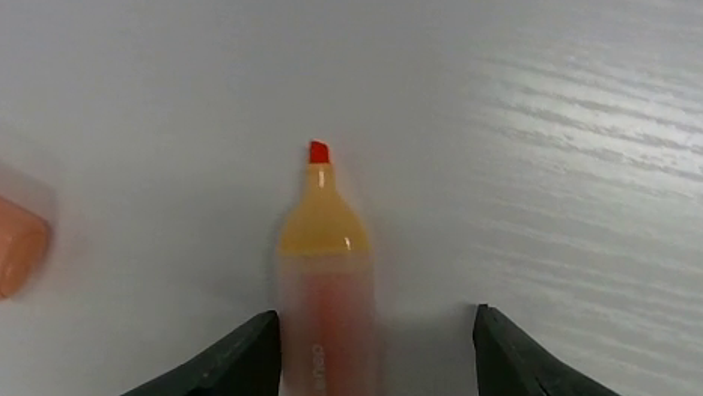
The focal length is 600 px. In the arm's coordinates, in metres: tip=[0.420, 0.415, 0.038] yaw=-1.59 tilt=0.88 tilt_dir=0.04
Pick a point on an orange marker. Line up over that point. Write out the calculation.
Orange marker: pixel (327, 315)
Going straight down, the gripper lands at: (378, 325)
Error right in the picture ≈ -0.012 m
Error up in the picture ≈ 0.003 m
Picture right, in the arm's axes = (cos(yaw), sin(yaw)) = (cos(-1.59), sin(-1.59)) = (-0.019, -1.000)
Picture up, in the arm's axes = (-sin(yaw), cos(yaw)) = (1.000, -0.019)
Move = error right × picture right + error up × picture up = -0.012 × (-0.019, -1.000) + 0.003 × (1.000, -0.019) = (0.003, 0.012) m
Goal = tip + move = (0.420, 0.415) + (0.003, 0.012) = (0.423, 0.427) m
Length of the move = √(0.003² + 0.012²) = 0.012 m
Lined up to begin with (within 0.02 m)? 0.012 < 0.02, so yes
